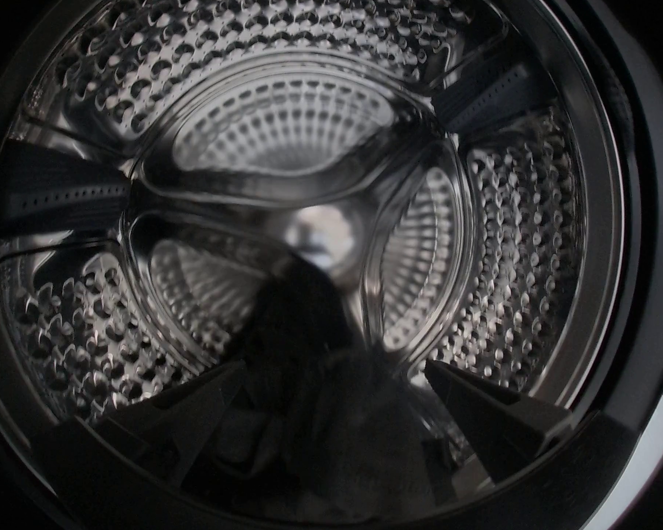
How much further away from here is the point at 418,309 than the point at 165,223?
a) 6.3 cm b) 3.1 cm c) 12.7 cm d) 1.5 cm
c)

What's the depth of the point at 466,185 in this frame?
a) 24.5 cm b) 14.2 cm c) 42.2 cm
a)

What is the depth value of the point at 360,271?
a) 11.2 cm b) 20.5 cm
b)

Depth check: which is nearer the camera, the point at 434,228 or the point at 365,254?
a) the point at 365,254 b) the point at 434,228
a)

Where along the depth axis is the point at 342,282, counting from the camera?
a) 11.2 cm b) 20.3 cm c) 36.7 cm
b)

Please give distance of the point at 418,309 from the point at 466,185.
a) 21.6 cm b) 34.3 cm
a)

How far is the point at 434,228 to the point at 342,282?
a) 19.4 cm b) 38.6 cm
a)

